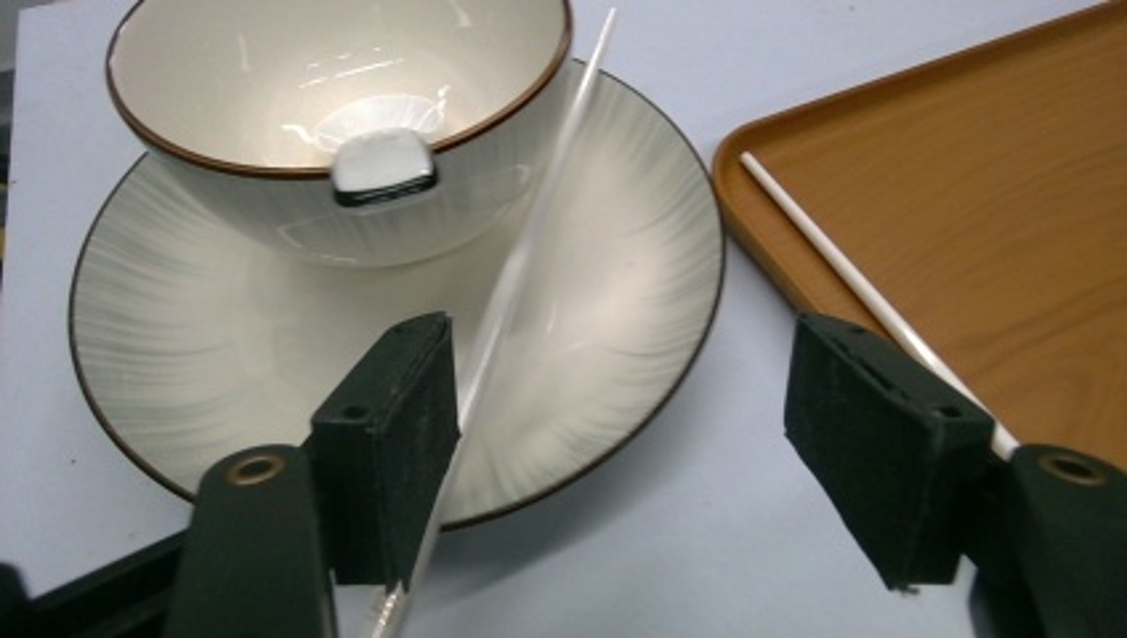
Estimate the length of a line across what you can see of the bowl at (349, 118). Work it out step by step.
Actual span ~ 9.2 cm
Edges: (139, 132), (554, 132)
Span in the image = 554 - 139 = 415 px
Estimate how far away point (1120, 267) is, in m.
0.195
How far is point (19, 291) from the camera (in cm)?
18.7
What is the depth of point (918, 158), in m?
0.222
